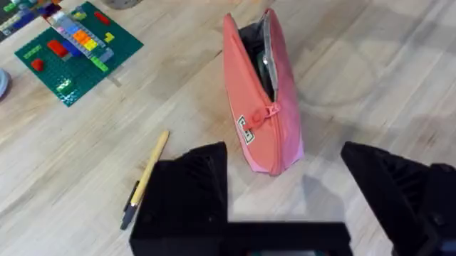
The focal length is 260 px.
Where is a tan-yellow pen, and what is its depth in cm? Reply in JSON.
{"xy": [132, 206], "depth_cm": 34.2}
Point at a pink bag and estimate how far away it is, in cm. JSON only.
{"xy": [258, 73], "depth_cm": 33.8}
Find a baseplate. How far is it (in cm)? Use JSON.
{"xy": [76, 70], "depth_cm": 43.0}
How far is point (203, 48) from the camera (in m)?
0.446
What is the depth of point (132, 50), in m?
0.447
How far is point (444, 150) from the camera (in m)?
0.366
